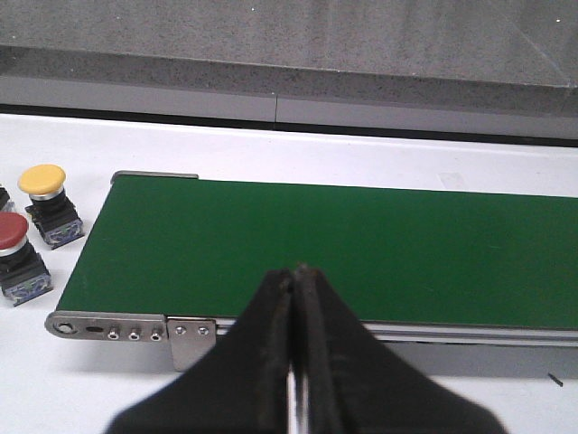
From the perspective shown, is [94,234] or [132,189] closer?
[94,234]

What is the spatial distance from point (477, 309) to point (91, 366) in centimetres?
29.7

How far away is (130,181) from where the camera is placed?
408mm

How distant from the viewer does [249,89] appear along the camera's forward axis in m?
0.57

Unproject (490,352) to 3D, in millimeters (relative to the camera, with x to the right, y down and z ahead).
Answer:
(172, 133, 383)

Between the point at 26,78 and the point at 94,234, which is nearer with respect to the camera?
the point at 94,234

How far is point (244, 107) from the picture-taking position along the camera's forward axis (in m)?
0.60

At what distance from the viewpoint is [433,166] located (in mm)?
578

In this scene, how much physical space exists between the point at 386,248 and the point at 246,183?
144mm

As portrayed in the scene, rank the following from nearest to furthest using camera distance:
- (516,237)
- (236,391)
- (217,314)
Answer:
1. (236,391)
2. (217,314)
3. (516,237)

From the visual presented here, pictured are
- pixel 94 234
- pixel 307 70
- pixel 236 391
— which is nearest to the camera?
pixel 236 391

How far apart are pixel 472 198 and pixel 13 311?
16.64 inches

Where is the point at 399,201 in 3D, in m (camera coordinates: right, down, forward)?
(0.103, 0.004, 0.416)

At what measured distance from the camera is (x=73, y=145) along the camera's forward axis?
1.819ft

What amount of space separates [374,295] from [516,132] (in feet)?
1.38

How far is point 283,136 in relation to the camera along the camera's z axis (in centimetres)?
60.6

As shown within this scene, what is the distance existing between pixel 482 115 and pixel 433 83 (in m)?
0.10

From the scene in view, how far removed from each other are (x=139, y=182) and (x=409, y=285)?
0.25 metres

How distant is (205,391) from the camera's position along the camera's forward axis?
0.06 meters

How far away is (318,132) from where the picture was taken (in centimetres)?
62.0

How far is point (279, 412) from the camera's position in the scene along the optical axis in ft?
0.21

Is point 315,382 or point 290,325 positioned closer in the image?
point 315,382

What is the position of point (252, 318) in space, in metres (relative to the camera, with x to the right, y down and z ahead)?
(-0.007, 0.024, 0.087)
